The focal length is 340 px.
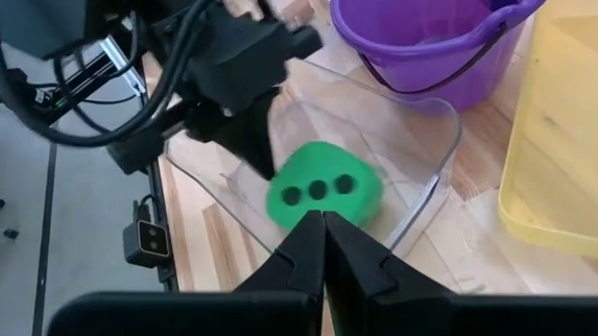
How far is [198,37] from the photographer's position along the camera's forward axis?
209 millimetres

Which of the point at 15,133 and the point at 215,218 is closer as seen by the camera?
the point at 215,218

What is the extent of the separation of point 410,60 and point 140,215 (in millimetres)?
360

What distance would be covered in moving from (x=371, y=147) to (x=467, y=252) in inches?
5.52

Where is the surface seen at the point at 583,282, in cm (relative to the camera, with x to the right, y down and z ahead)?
(21.1, 8.5, 25.5)

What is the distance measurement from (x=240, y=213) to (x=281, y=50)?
25.0 cm

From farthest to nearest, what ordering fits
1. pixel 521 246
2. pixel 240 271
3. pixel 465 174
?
pixel 240 271, pixel 465 174, pixel 521 246

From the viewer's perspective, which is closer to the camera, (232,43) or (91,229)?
(232,43)

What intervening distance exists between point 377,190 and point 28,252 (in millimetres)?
2515

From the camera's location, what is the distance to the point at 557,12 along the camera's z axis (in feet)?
1.15

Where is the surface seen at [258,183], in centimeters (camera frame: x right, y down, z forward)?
(-5.0, 1.9, 41.7)

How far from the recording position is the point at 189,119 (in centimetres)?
24.4

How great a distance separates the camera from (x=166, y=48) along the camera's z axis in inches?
8.63

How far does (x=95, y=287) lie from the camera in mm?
1695

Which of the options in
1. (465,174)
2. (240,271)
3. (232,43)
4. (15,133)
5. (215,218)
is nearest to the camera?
(232,43)

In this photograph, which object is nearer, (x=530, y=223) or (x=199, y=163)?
(x=530, y=223)

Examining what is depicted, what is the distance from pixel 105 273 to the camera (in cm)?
170.8

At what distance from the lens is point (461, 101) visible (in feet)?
1.05

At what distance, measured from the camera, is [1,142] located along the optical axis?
111.65 inches

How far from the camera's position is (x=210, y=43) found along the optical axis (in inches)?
7.90

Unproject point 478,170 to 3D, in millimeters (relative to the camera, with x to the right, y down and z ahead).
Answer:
(167, 2, 318)

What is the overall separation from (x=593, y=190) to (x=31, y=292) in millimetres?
2461

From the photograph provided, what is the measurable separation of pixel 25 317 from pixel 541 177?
94.81 inches
